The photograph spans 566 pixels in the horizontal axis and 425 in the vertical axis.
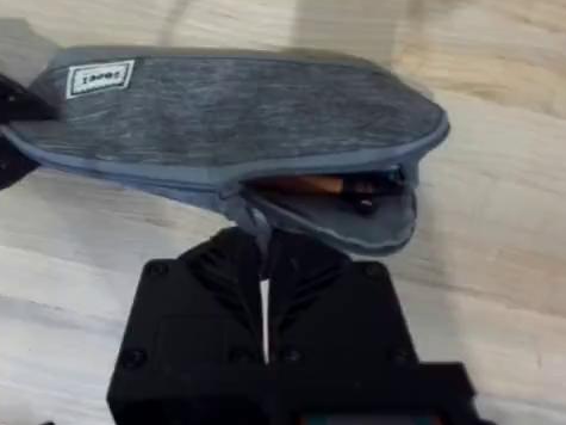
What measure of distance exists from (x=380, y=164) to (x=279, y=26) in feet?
0.363

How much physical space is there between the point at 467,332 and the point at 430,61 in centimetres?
20.9

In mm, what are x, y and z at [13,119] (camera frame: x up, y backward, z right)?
(46, -210, -134)

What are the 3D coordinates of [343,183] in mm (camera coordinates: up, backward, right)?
(16, -243, 33)

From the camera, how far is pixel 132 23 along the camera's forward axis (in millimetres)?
258

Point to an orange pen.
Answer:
[308, 186]

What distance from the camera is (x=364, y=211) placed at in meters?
0.241

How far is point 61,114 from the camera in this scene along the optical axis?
0.225 m

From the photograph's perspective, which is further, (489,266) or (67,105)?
(489,266)

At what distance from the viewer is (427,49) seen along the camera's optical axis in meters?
0.265

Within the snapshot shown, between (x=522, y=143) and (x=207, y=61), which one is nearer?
(x=207, y=61)

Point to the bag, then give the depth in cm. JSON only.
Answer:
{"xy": [232, 111], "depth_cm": 22.3}

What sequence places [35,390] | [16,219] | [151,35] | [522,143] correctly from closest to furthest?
1. [151,35]
2. [522,143]
3. [16,219]
4. [35,390]

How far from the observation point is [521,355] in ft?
1.171

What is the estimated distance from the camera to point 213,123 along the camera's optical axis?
0.220m

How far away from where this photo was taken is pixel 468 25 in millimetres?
259

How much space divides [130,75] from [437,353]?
305 mm

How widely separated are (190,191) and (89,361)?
0.765 ft

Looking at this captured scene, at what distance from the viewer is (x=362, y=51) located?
26.5 centimetres
